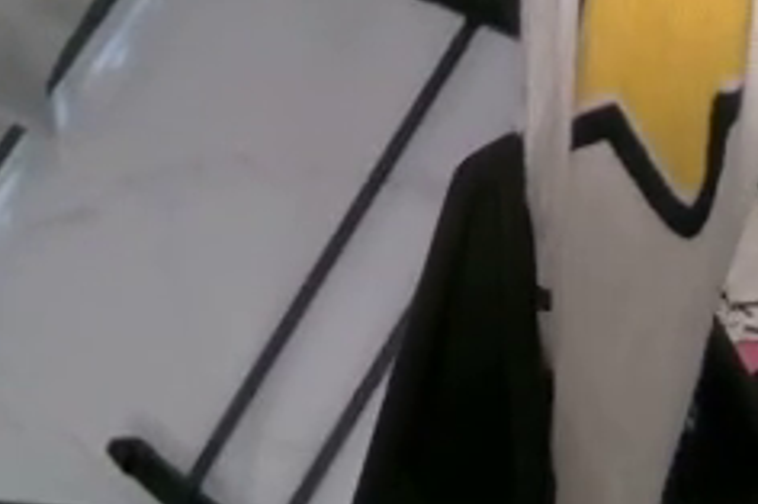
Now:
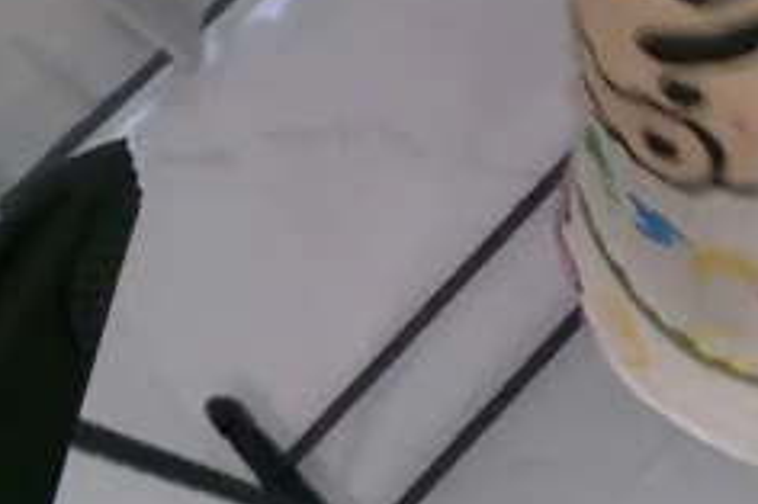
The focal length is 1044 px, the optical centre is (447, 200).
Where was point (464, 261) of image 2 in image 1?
[319, 264]
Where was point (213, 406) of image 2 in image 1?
[114, 448]
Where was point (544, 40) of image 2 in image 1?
[360, 39]
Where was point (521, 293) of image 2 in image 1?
[375, 284]
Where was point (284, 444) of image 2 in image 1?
[185, 469]
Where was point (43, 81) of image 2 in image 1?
out of view
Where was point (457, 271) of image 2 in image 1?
[315, 275]
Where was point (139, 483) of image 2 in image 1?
out of view
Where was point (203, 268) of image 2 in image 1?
[89, 321]
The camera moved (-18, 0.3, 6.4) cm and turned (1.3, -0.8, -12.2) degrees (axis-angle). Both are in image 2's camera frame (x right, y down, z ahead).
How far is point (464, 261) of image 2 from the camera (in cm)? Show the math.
In image 1: (319, 264)
Lens distortion: small
Corrected for the turn = (319, 264) rotated by (-1.3, 0.8, 12.2) degrees = (320, 261)
Parallax in x = 320 - 464 = -144 px
Pixels from centre = 320 - 447 = -127 px
Depth = (focal length * move right - pixels from centre * move ahead) / parallax = (1044 * (-18) - (-127) * 6.4) / (-144) = (-18792 - (-812.8)) / (-144) = -17979.2 / (-144) = 124.9 cm
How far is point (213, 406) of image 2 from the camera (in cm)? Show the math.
In image 1: (114, 448)
Lens distortion: small
Corrected for the turn = (114, 448) rotated by (-1.3, 0.8, 12.2) degrees = (81, 397)
Parallax in x = 81 - 213 = -132 px
Pixels from centre = 81 - 447 = -366 px
Depth = (focal length * move right - pixels from centre * move ahead) / parallax = (1044 * (-18) - (-366) * 6.4) / (-132) = (-18792 - (-2342.4)) / (-132) = -16449.6 / (-132) = 124.6 cm
